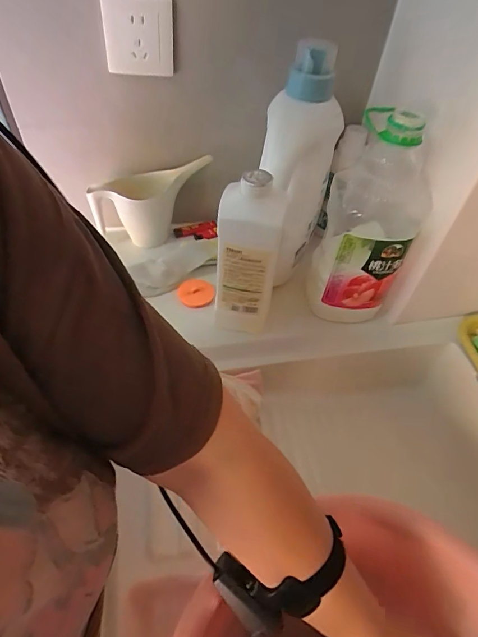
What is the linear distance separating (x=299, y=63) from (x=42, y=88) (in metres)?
0.34

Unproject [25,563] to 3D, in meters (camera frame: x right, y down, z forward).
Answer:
(-0.102, 0.117, 0.190)

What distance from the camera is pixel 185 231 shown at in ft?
2.45

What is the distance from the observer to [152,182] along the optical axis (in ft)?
2.11

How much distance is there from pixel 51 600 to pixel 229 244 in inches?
14.82

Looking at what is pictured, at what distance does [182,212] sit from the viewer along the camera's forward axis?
0.75m

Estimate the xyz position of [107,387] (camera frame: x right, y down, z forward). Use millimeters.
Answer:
(-75, 40, 228)

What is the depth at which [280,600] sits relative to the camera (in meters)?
0.32

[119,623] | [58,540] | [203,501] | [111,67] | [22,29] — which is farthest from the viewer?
[111,67]

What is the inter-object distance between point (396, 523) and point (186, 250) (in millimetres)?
484

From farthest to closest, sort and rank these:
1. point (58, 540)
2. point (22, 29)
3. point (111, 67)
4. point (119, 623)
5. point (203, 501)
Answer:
point (111, 67) > point (22, 29) > point (119, 623) > point (203, 501) > point (58, 540)

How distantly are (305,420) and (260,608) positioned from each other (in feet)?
1.19

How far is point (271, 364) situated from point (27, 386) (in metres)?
0.42

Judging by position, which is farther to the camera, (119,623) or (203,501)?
(119,623)

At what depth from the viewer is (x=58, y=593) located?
20.3 centimetres

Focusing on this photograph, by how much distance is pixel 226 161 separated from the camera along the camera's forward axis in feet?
2.17

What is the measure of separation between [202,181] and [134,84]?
182 mm

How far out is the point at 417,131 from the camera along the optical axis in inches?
16.91

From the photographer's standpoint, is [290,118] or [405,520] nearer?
[405,520]

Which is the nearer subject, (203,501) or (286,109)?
(203,501)

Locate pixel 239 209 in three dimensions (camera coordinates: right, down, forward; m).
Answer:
(0.000, -0.123, 0.451)

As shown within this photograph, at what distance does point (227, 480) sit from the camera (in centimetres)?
28.0

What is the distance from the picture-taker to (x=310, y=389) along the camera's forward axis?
2.123 feet
